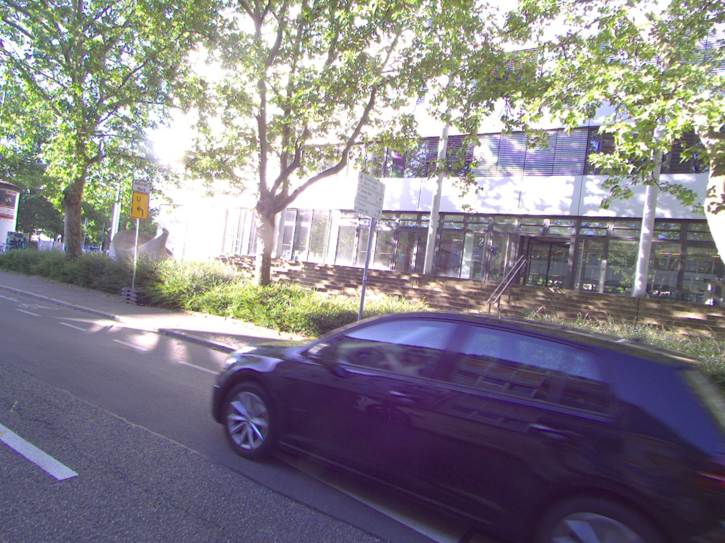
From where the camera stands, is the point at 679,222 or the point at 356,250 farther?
the point at 356,250

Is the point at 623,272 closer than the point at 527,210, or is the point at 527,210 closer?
the point at 527,210

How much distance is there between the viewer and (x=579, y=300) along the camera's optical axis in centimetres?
1473

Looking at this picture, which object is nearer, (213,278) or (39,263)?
(213,278)

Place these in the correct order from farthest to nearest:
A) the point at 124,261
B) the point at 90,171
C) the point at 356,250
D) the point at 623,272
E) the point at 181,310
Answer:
1. the point at 623,272
2. the point at 356,250
3. the point at 90,171
4. the point at 124,261
5. the point at 181,310

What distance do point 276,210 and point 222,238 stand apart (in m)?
20.4

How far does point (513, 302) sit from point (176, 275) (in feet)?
35.1

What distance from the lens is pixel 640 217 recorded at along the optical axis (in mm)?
18135

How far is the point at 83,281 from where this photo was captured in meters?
15.2

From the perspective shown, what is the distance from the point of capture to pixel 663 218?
17726 millimetres

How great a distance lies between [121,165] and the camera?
1945cm

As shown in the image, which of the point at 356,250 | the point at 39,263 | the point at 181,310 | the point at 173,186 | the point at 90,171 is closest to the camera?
the point at 181,310

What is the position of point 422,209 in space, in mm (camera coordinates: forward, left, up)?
(23039, -3069, 3073)

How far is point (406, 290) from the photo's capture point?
17194 millimetres

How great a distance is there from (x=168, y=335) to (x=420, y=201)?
1606 centimetres

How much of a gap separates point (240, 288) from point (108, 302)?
14.3ft

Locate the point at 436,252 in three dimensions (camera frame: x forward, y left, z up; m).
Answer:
(22.63, -3.75, 0.91)

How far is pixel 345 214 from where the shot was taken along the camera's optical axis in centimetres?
2623

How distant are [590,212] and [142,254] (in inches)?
700

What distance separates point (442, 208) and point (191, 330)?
15328 mm

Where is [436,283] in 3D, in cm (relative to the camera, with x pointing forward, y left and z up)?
(1765, -291, -44)

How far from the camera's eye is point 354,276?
19216 millimetres

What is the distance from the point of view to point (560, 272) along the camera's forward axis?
52.0 metres
